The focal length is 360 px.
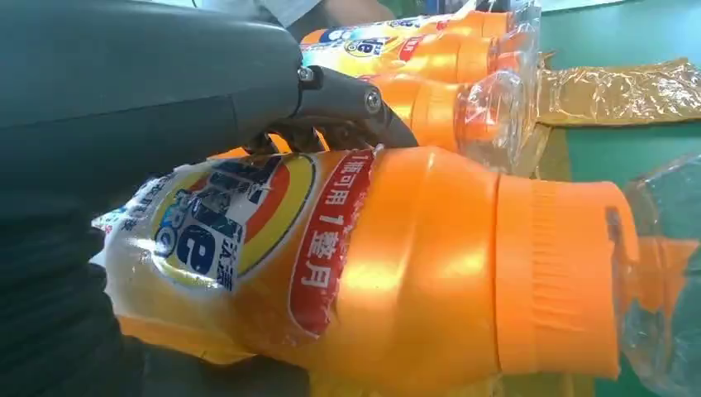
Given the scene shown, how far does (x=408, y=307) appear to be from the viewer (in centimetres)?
10.3
